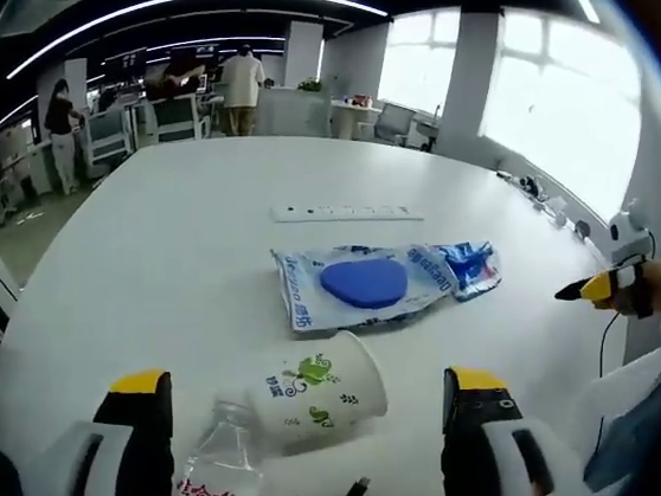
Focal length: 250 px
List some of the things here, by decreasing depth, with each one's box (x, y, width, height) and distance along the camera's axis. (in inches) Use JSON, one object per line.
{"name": "green potted plant", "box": [297, 78, 25, 14], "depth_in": 112.4}
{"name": "office chair", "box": [358, 104, 59, 43], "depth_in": 99.8}
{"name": "office chair", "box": [146, 95, 65, 47], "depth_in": 72.1}
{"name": "white power strip", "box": [271, 206, 153, 17], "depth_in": 15.8}
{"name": "blue and white wipes package", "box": [271, 245, 189, 88], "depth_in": 9.9}
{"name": "white paper cup", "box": [246, 331, 141, 114], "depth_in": 5.6}

